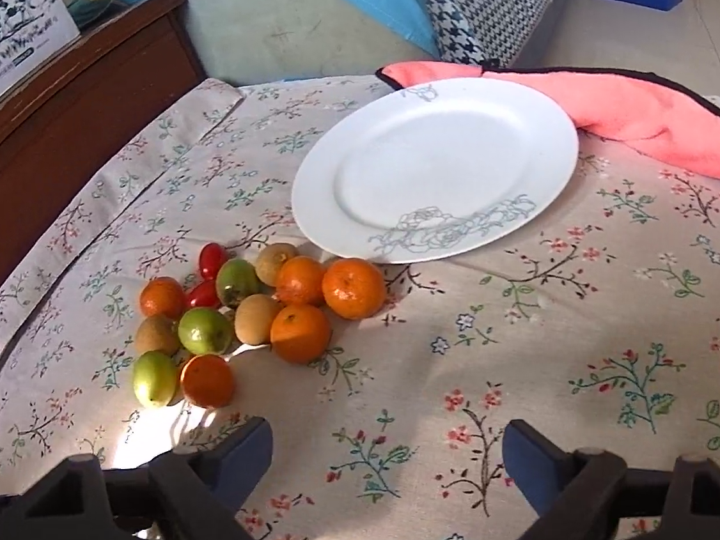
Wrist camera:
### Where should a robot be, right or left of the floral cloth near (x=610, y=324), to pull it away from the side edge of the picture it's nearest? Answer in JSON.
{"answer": "left"}

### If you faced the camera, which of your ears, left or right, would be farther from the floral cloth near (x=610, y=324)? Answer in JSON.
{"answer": "right"}

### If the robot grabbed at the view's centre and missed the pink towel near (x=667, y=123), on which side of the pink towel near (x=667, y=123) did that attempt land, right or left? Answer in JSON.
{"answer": "left"}

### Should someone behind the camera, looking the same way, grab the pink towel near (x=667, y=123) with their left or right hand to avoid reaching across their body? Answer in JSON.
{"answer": "right"}

